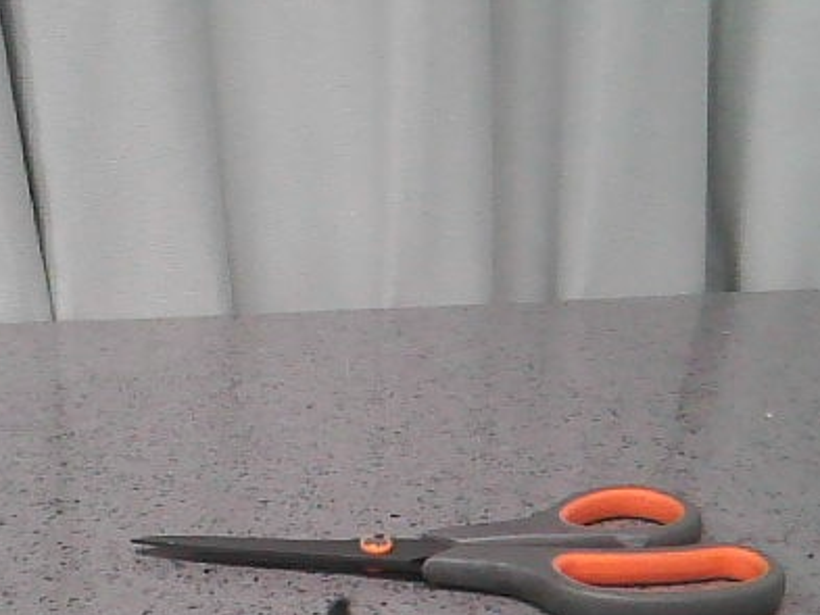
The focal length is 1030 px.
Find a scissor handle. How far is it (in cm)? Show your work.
Location: (595, 588)
Edges: (451, 586), (783, 590)
Span in the image = √((783 − 451)² + (590 − 586)²) = 332 px
Real span ≈ 9.5 cm
Depth = focal length × real span / span in the image = 1030 × 9.5 / 332 = 29.5 cm
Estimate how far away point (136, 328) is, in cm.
58.8
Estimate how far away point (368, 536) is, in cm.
33.3
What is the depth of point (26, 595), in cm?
32.2
